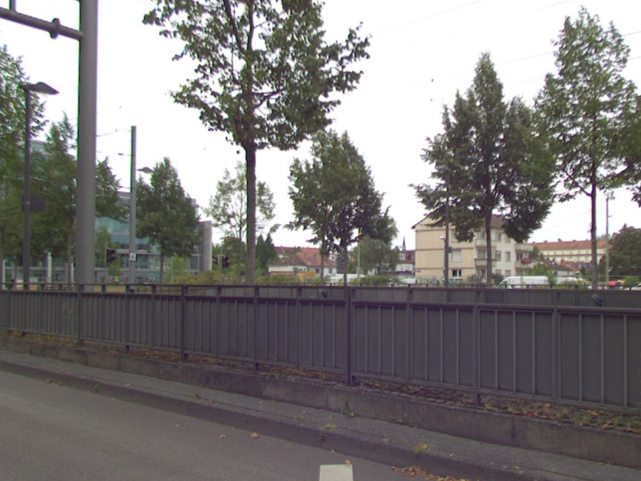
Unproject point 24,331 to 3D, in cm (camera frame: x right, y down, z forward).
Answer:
(-523, 159, 1165)

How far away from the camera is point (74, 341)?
33.8 feet

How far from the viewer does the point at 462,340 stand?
5.29 metres

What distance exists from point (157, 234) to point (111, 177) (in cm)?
1286

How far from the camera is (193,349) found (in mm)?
7998

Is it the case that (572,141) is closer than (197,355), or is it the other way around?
(197,355)

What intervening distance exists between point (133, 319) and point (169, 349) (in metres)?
1.00

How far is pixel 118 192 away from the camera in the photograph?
36.6 metres

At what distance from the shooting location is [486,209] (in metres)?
31.4

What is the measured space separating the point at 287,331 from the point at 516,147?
2463 cm

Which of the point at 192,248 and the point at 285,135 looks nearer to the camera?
the point at 285,135

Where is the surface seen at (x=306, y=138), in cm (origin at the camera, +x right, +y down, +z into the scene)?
(-16, -118, 768)

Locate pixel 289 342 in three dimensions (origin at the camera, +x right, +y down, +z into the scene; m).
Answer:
(-0.32, 1.05, 6.83)

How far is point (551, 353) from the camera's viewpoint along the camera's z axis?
4.80 meters

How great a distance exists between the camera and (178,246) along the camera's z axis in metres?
50.8

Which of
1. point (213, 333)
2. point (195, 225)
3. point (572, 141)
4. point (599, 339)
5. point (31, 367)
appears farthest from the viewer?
point (195, 225)

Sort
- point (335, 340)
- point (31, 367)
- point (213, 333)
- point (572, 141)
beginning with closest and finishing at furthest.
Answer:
point (335, 340)
point (213, 333)
point (31, 367)
point (572, 141)

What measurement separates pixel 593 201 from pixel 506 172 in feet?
49.9

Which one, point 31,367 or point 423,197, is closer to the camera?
point 31,367

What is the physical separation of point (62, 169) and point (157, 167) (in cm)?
1724

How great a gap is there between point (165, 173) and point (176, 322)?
46.1m

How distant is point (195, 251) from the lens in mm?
52995

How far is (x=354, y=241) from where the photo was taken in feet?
127
